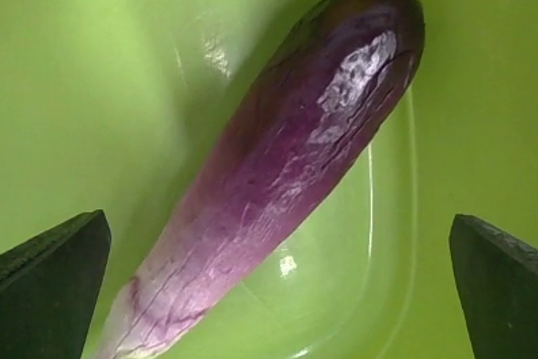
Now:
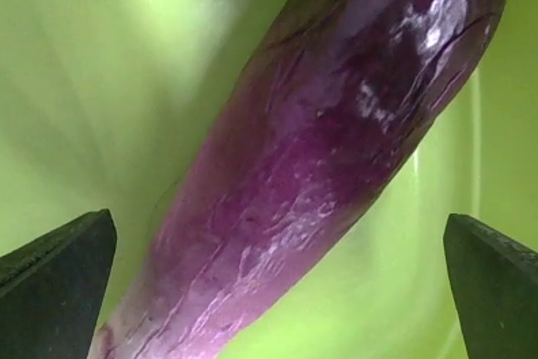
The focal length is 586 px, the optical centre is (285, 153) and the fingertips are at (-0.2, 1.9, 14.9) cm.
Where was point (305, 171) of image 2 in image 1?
[291, 147]
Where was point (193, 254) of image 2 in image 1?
[207, 210]
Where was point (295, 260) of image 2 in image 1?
[282, 219]
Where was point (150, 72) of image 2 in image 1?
[178, 96]
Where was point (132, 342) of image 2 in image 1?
[155, 281]
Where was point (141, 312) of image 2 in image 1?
[165, 256]
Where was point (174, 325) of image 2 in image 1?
[190, 265]
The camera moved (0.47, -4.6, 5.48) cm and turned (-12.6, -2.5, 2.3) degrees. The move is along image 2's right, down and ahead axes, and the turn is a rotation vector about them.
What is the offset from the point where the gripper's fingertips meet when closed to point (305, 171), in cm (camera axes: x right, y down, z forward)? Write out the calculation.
Match in image 1: (291, 147)
Lens distortion: small
Corrected for the turn = (291, 147) rotated by (12.6, 2.5, -2.3) degrees = (314, 15)
Parallax in y = 15 - 171 = -156 px
Pixels from centre = 15 - 153 = -138 px
Depth = (focal length * move down - pixels from centre * move ahead) / parallax = (586 * (-4.6) - (-138) * 5.48) / (-156) = (-2695.6 - (-756.24)) / (-156) = -1939.36 / (-156) = 12.4 cm
Right of the camera = (x - centre x) * depth / focal length = (305 - 285) * 12.4 / 586 = 0.4 cm
Down from the camera = (y - centre y) * depth / focal length = (171 - 153) * 12.4 / 586 = 0.4 cm
Offset = (right, down, depth) - fingertips = (0.4, 0.4, 12.4) - (-0.2, 1.9, 14.9) = (0.6, -1.5, -2.5) cm
Would closing now pinch that exact spot? no
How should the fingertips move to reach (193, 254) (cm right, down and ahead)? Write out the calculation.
Match in image 1: (207, 210)
Lens distortion: small
Corrected for the turn = (207, 210) rotated by (12.6, 2.5, -2.3) degrees = (233, 83)
Parallax in y = 83 - 254 = -171 px
Pixels from centre = 83 - 153 = -70 px
Depth = (focal length * move down - pixels from centre * move ahead) / parallax = (586 * (-4.6) - (-70) * 5.48) / (-171) = (-2695.6 - (-383.6)) / (-171) = -2312 / (-171) = 13.5 cm
Right of the camera = (x - centre x) * depth / focal length = (193 - 285) * 13.5 / 586 = -2.1 cm
Down from the camera = (y - centre y) * depth / focal length = (254 - 153) * 13.5 / 586 = 2.3 cm
Offset = (right, down, depth) - fingertips = (-2.1, 2.3, 13.5) - (-0.2, 1.9, 14.9) = (-1.9, 0.4, -1.4) cm
Would closing now pinch that exact spot? yes
